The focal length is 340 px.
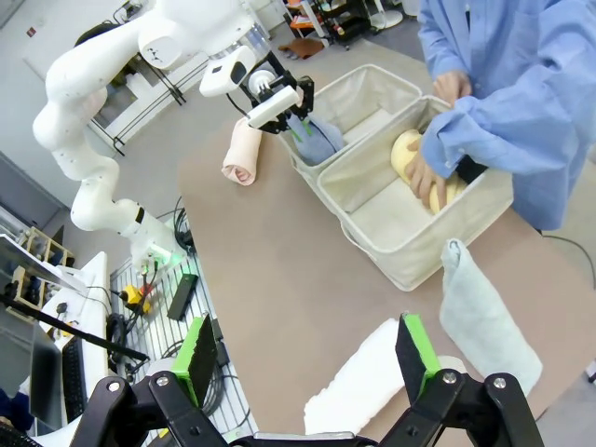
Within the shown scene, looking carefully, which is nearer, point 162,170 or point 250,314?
point 250,314

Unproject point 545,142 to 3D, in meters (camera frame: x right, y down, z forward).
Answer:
(0.320, -0.117, 0.346)

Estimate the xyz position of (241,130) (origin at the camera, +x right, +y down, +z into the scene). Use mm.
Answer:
(-161, -285, 916)

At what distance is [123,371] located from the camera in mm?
922

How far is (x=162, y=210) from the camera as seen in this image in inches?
109.29

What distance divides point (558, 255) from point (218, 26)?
630 millimetres

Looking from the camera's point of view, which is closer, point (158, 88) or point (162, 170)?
point (162, 170)

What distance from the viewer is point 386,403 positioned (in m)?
0.464

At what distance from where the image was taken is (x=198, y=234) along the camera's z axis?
87.9 cm

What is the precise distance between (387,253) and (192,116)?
3.631 m

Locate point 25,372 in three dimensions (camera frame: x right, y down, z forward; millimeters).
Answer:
(-1231, 632, 1063)

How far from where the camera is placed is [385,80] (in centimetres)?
70.5

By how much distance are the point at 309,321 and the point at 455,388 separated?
532 millimetres

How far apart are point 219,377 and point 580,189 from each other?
1.766m

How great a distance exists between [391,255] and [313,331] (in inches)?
8.76

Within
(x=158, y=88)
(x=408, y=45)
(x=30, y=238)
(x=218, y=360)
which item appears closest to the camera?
(x=218, y=360)

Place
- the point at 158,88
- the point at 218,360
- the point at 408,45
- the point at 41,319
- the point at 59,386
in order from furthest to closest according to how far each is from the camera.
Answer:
the point at 158,88 > the point at 408,45 > the point at 59,386 > the point at 218,360 > the point at 41,319

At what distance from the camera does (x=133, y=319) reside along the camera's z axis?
1.007 m

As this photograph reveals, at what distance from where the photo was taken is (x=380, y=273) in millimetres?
590

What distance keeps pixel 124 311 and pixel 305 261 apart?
76.5cm

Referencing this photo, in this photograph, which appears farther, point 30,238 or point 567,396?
point 30,238

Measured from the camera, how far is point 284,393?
54.6 cm

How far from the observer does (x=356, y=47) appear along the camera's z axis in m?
2.772
